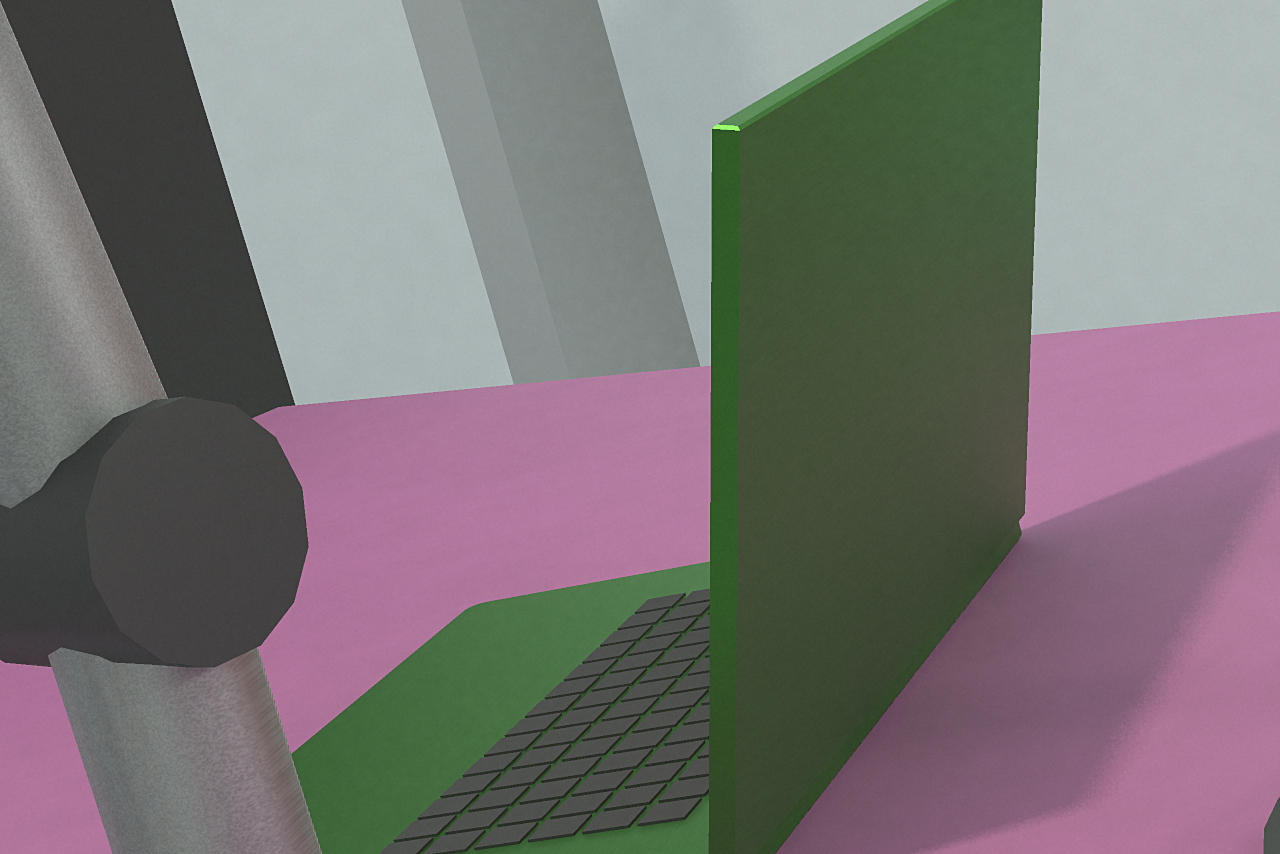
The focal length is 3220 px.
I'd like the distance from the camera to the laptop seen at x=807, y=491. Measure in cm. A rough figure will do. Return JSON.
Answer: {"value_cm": 96}
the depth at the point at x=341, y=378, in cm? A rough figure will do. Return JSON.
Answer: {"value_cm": 413}
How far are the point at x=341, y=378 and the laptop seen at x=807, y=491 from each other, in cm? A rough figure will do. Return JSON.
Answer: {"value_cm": 320}
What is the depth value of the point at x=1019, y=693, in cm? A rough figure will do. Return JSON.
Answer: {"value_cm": 106}
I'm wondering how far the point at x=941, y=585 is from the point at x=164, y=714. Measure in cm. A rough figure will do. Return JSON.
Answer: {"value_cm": 36}
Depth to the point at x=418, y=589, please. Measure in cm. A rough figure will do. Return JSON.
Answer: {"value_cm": 146}
